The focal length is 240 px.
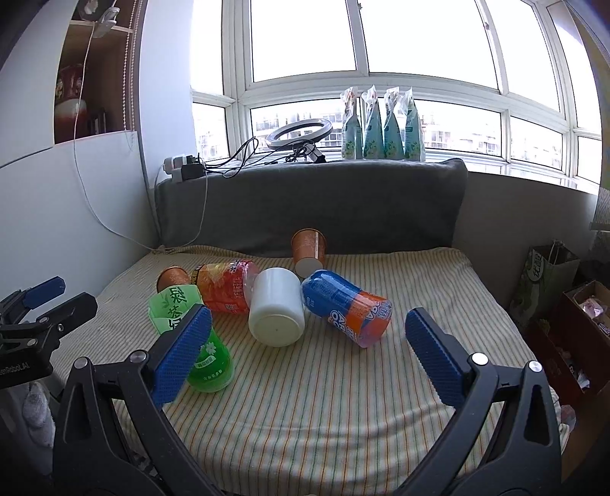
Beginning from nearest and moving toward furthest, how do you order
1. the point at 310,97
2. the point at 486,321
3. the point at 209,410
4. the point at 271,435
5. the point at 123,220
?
the point at 271,435 → the point at 209,410 → the point at 486,321 → the point at 123,220 → the point at 310,97

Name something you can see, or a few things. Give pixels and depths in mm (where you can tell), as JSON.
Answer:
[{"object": "box", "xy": [572, 324]}, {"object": "blue-orange cup", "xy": [349, 307], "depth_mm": 262}, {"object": "white cup", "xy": [276, 309], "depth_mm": 260}]

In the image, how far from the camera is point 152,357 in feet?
0.208

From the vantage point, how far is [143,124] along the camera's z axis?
542 millimetres

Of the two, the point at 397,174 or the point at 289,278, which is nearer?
the point at 289,278

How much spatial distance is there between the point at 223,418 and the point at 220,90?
1.409 m

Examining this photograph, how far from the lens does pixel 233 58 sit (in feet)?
3.295

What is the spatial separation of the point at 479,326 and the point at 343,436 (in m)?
0.236

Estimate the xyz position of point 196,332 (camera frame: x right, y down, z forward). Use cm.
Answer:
(-4.9, 4.1, 9.1)

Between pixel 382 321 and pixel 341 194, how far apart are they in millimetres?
310

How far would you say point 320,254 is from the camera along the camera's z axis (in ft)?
1.393

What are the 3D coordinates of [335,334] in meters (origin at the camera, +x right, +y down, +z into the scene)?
(0.039, 0.125, 0.296)

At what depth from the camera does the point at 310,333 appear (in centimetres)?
30.2

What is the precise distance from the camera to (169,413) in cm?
17.5

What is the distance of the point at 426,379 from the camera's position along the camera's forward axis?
204 mm

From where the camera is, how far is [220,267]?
33.3 centimetres

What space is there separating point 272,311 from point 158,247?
55.3 cm

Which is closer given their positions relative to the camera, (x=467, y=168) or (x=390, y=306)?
(x=390, y=306)
